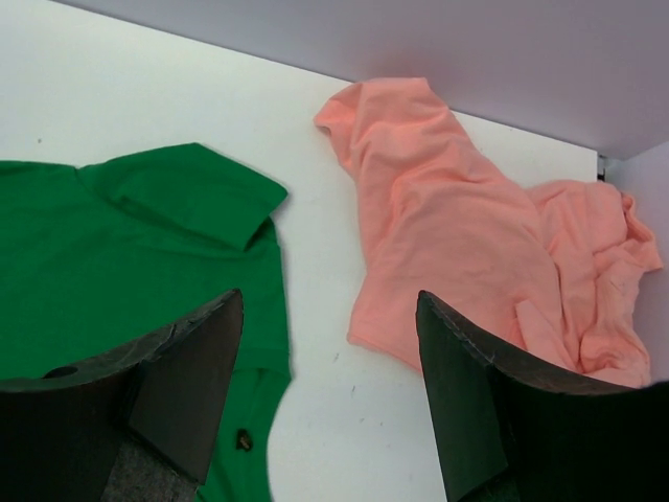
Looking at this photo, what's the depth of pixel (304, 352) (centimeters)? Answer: 40.1
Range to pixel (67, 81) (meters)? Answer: 0.397
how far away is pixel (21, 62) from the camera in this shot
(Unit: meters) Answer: 0.391
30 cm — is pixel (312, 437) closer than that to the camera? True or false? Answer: False
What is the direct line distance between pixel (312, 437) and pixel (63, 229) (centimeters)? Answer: 30.0
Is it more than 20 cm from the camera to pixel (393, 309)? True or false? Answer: True
